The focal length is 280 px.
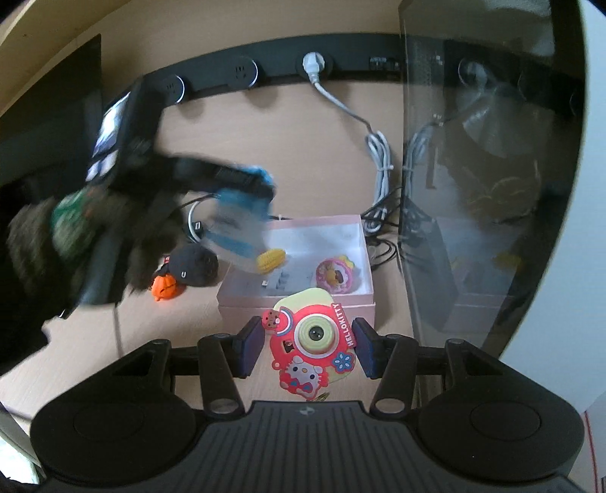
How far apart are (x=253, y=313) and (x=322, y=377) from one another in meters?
0.228

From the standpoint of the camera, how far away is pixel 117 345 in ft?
1.132

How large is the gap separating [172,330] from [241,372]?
33.2 centimetres

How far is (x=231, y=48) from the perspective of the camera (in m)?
0.377

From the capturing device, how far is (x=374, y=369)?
3.83 inches

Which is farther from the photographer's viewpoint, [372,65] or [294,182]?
[294,182]

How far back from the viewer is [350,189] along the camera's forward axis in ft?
1.680

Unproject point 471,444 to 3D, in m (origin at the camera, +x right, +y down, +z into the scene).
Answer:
(0.032, 0.037, 0.038)

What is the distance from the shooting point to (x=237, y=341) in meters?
0.099

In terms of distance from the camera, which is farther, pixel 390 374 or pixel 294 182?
pixel 294 182

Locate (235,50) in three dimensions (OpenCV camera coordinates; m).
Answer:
(-0.120, -0.339, 0.379)

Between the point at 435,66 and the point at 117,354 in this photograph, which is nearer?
the point at 435,66

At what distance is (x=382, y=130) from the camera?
0.437m

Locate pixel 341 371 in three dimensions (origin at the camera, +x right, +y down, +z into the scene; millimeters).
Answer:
(16, 55, 120)

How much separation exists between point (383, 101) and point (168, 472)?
1.635ft

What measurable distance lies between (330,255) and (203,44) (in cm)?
45.4

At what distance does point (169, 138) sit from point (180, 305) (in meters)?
0.342

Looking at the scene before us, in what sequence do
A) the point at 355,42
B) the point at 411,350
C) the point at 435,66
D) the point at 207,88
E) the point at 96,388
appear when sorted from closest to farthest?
the point at 96,388
the point at 411,350
the point at 435,66
the point at 355,42
the point at 207,88

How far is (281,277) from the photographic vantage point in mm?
449

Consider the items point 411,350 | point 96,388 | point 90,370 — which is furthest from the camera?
point 90,370

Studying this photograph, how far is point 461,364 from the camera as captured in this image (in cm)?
6.8

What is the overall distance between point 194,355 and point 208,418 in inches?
1.45

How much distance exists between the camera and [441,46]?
19.5 centimetres
